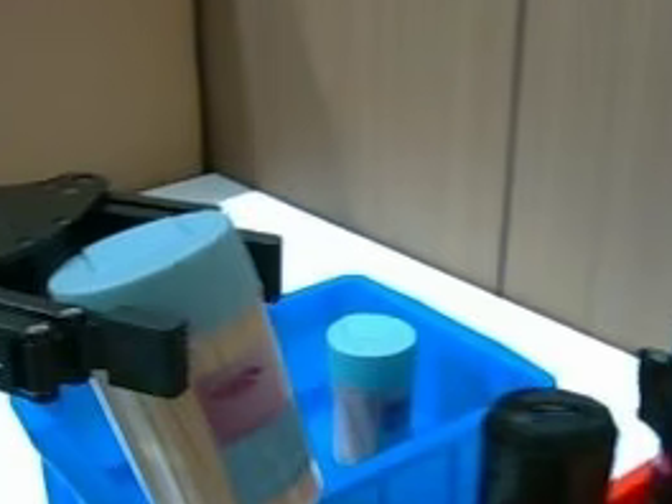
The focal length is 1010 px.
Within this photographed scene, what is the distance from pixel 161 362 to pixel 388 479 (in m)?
0.268

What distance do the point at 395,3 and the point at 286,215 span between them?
0.238 meters

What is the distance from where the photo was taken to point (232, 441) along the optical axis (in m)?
0.248

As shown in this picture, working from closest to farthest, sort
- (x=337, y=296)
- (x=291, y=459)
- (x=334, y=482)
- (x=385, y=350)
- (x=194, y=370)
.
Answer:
(x=194, y=370) < (x=291, y=459) < (x=334, y=482) < (x=385, y=350) < (x=337, y=296)

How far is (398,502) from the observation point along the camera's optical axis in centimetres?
48.1

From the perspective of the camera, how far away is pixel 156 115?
980 millimetres

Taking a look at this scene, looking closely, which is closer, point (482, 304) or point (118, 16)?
point (482, 304)

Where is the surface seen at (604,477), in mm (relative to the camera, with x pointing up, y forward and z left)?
(-73, 323, -87)

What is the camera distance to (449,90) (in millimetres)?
769

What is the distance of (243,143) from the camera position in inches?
38.89

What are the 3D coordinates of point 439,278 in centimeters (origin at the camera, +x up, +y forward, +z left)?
(-2.2, 81.7, -8.3)

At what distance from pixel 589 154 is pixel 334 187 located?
0.912 ft

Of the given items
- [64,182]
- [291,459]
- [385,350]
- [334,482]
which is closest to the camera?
[291,459]

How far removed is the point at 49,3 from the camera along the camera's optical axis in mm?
871

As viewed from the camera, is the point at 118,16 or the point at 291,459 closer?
the point at 291,459

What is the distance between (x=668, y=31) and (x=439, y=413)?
27.2 cm

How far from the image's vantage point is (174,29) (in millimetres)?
962

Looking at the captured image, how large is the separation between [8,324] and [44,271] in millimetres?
38

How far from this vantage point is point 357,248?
2.850 feet

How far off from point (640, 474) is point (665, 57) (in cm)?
28.9

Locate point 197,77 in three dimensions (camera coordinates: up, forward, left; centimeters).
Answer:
(17.1, 99.9, 13.7)

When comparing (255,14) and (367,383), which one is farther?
(255,14)

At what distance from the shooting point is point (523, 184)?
0.739 m
